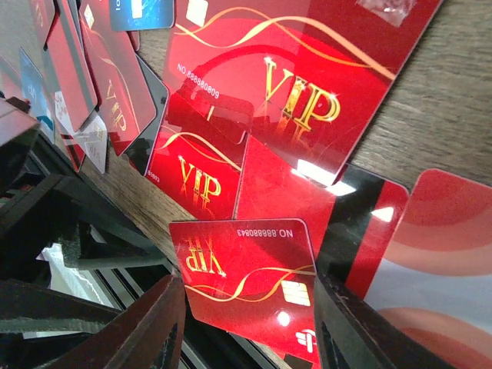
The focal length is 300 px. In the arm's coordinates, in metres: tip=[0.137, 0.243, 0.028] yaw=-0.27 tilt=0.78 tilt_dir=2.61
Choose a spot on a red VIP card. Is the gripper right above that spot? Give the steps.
Red VIP card: at (248, 269)
Going straight down, the gripper lands at: (283, 271)
Error right in the picture ≈ -0.018 m
Error up in the picture ≈ -0.006 m
Picture right, in the arm's axes = (cos(yaw), sin(yaw)) = (cos(-0.27), sin(-0.27)) = (0.964, -0.267)
Picture up, in the arm's axes = (-sin(yaw), cos(yaw)) = (0.267, 0.964)
Move = error right × picture right + error up × picture up = -0.018 × (0.964, -0.267) + (-0.006) × (0.267, 0.964) = (-0.019, -0.001) m
New position = tip + move = (0.137, 0.243) + (-0.019, -0.001) = (0.118, 0.242) m
Length of the move = √((-0.019)² + (-0.001)²) = 0.019 m
Lined up (within 0.02 m)? 0.019 < 0.02, so yes
